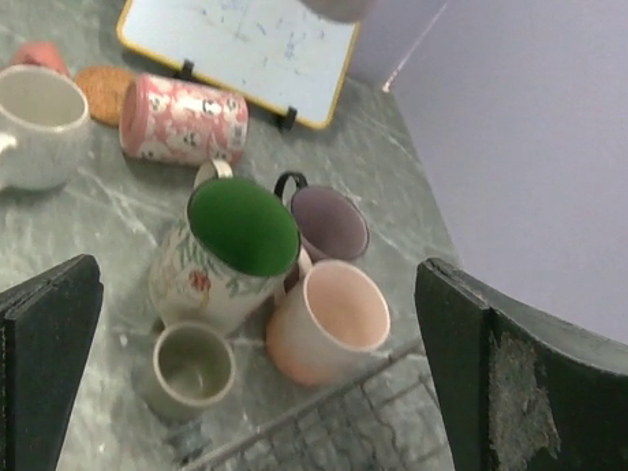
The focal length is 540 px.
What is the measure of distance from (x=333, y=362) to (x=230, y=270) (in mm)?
128

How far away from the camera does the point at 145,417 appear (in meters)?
0.419

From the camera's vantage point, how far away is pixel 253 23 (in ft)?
2.258

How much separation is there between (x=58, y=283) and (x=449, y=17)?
0.863 meters

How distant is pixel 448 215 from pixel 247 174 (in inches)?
12.41

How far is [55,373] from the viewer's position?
115mm

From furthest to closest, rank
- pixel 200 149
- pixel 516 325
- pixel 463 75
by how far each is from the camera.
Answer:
1. pixel 463 75
2. pixel 200 149
3. pixel 516 325

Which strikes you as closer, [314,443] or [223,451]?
[223,451]

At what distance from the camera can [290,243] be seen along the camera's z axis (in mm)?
466

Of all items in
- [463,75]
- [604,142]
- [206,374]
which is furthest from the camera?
[463,75]

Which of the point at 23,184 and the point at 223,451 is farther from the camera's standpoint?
the point at 23,184

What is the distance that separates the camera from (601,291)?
0.575 metres

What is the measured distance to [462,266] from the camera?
745 mm

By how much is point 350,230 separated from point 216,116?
7.12 inches

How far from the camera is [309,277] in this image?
0.477m

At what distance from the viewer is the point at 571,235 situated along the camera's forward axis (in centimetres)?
61.3

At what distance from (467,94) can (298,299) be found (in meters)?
0.483

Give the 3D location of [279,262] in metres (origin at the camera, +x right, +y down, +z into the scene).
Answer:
(-0.030, 0.023, 0.462)

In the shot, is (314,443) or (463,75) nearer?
(314,443)

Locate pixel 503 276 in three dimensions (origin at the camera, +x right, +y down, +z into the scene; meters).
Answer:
(0.234, 0.050, 0.687)

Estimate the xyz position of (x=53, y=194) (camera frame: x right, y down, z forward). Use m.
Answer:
(-0.244, -0.038, 0.486)

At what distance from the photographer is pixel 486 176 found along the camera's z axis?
736 millimetres

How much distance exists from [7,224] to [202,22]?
36.0 cm
